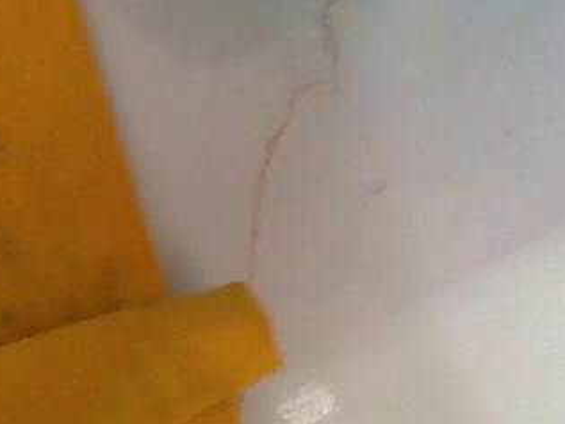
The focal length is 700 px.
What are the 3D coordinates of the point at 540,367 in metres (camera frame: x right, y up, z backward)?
(0.053, -0.033, -0.156)

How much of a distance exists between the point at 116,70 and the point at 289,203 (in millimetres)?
39

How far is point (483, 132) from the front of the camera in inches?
5.67

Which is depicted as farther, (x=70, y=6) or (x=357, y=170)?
(x=357, y=170)

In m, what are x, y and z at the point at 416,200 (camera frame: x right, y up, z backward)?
(0.025, 0.002, -0.140)

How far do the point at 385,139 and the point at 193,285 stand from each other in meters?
0.045

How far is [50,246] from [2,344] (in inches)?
0.73

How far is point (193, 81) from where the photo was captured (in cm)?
12.1

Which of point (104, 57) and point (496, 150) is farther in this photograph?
point (496, 150)

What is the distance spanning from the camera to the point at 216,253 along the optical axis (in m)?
0.126

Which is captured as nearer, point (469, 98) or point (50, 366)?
point (50, 366)

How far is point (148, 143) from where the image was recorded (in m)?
0.119

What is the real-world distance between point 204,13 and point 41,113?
0.033 meters

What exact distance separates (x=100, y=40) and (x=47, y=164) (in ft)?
0.075

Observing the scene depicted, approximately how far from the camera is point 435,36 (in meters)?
0.138

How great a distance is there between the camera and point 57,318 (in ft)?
0.379

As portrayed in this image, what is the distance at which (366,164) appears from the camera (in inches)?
5.33

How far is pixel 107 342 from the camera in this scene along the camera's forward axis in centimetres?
10.6

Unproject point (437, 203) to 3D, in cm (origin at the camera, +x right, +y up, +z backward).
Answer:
(2.9, 0.1, -14.2)

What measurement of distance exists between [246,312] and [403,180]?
4.4 cm

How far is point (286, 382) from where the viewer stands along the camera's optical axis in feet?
0.439
